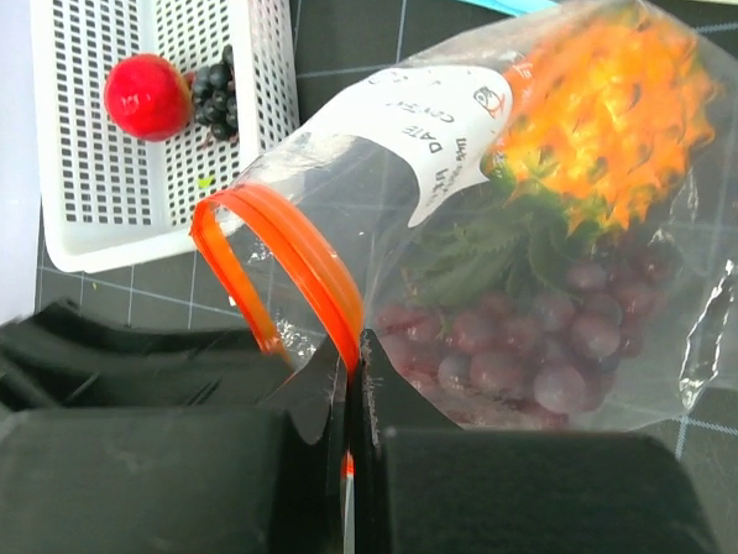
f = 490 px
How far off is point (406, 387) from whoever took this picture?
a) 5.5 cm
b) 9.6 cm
b)
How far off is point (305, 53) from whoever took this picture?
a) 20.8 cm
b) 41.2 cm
b)
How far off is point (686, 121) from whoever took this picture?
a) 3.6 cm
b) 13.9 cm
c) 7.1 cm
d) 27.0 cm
d)
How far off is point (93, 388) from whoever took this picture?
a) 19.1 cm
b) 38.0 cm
a)
